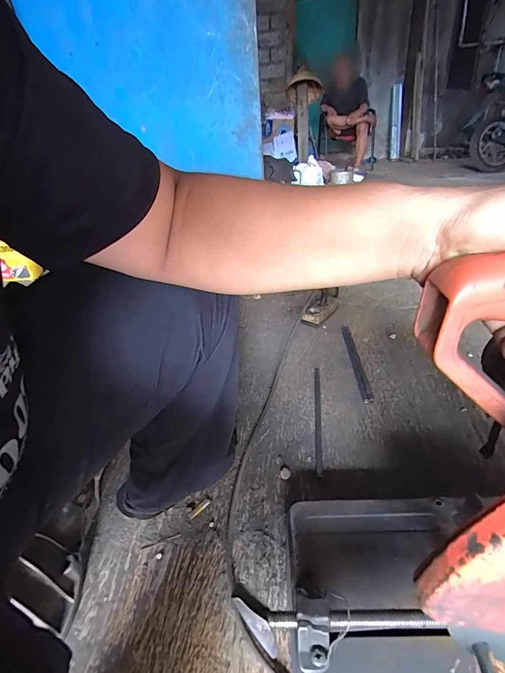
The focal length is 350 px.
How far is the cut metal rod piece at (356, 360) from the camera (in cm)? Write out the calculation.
Opposite edges: (345, 326), (369, 403)
Physical span ≈ 20.6 cm
Span in the image = √((369 - 345)² + (403 - 326)²) = 81 px
Distance from the camera = focal length · physical span / span in the image = 350 · 20.6 / 81 = 89.0 cm
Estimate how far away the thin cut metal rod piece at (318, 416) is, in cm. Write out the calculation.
Opposite edges: (318, 368), (319, 477)
Physical span ≈ 24.0 cm
Span in the image = √((319 - 318)² + (477 - 368)²) = 109 px
Distance from the camera = focal length · physical span / span in the image = 350 · 24.0 / 109 = 77.1 cm
